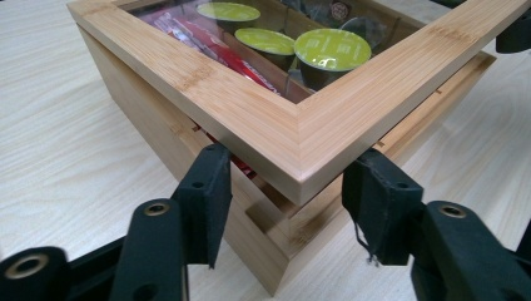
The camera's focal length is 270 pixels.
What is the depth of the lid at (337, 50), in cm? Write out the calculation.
Real span ~ 5.1 cm
Edge pixels: (296, 50), (370, 50)
Apparent span = 370 - 296 = 74 px
Distance from the camera = focal length * real span / apparent span = 270 * 5.1 / 74 = 18.6 cm
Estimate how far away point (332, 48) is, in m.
0.187
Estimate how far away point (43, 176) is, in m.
0.204
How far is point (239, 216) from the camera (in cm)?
11.8
